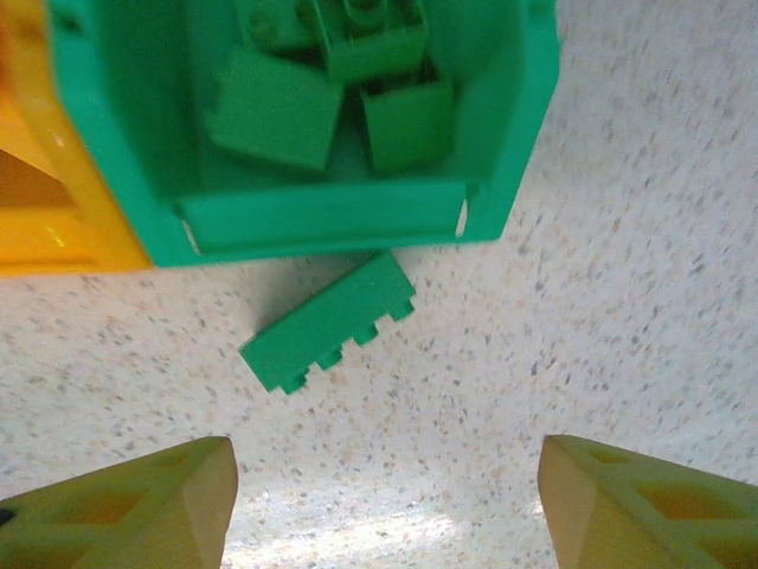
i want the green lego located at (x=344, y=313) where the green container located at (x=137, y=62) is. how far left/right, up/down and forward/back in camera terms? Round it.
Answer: left by 2 inches, up by 3 inches and back by 1 inch
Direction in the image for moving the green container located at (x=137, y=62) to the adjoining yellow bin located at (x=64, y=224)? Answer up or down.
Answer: down
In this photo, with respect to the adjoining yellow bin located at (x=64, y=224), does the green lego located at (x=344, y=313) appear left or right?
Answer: right
